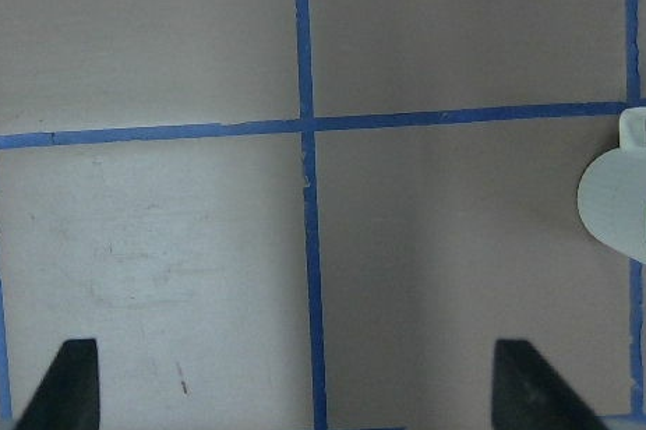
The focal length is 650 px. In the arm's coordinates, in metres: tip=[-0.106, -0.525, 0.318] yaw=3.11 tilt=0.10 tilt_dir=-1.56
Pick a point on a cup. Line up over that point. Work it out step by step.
Cup: at (632, 186)
Going straight down, the gripper lands at: (263, 196)
Offset right in the image ≈ 0.233 m
Offset up in the image ≈ 0.010 m
Image right, in the arm's axes = (cos(yaw), sin(yaw)) = (cos(3.11), sin(3.11)) = (-1.000, 0.032)
Image up, in the arm's axes = (-sin(yaw), cos(yaw)) = (-0.032, -1.000)
Move = offset right × image right + offset up × image up = 0.233 × (-1.000, 0.032) + 0.010 × (-0.032, -1.000) = (-0.233, -0.003) m
Goal = tip + move = (-0.106, -0.525) + (-0.233, -0.003) = (-0.339, -0.528) m
Length of the move = √((-0.233)² + (-0.003)²) = 0.233 m
Already lined up (within 0.02 m)? 0.233 ≥ 0.02, so no
